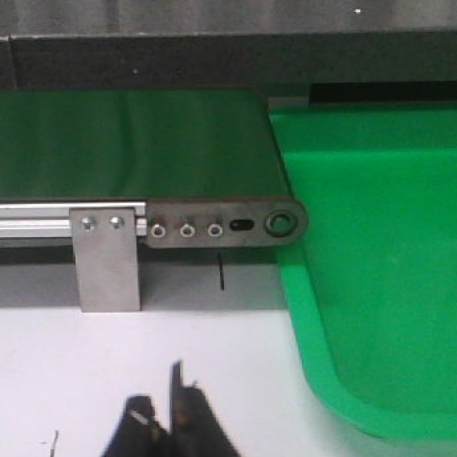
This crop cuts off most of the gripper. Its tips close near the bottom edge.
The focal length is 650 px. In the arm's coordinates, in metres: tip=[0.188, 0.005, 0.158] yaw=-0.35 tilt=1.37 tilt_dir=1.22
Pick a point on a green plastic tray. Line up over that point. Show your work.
Green plastic tray: at (437, 266)
Going straight down, the gripper lands: below the picture
Gap right in the picture ≈ 0.159 m
Gap up in the picture ≈ 0.249 m
Picture right, in the arm's axes = (cos(yaw), sin(yaw)) = (cos(-0.35), sin(-0.35)) = (0.939, -0.343)
Picture up, in the arm's axes = (-sin(yaw), cos(yaw)) = (0.343, 0.939)
Move = gap right × picture right + gap up × picture up = 0.159 × (0.939, -0.343) + 0.249 × (0.343, 0.939) = (0.235, 0.179) m
New position = tip + move = (0.188, 0.005) + (0.235, 0.179) = (0.423, 0.184) m
Length of the move = √(0.235² + 0.179²) = 0.295 m
Lined up to begin with (within 0.02 m)? 0.295 ≥ 0.02, so no
